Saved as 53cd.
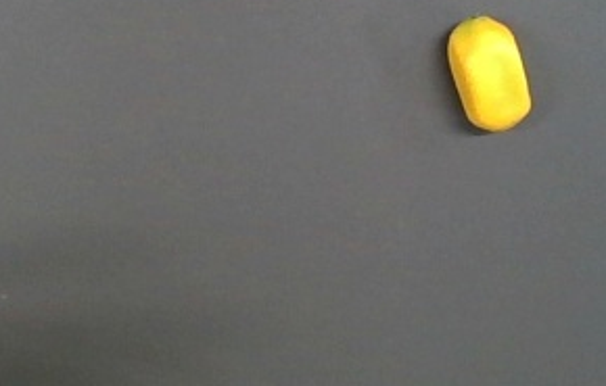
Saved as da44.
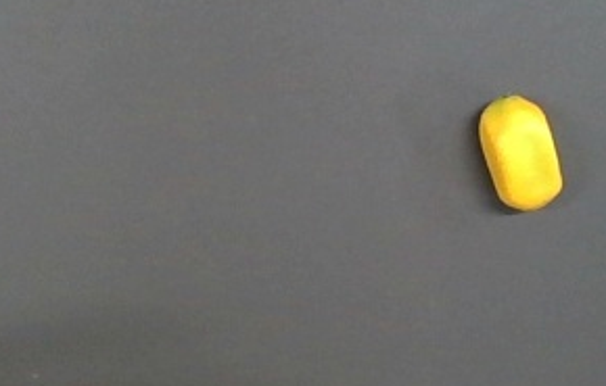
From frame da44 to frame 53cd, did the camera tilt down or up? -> down
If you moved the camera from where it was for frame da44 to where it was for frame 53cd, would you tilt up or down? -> down
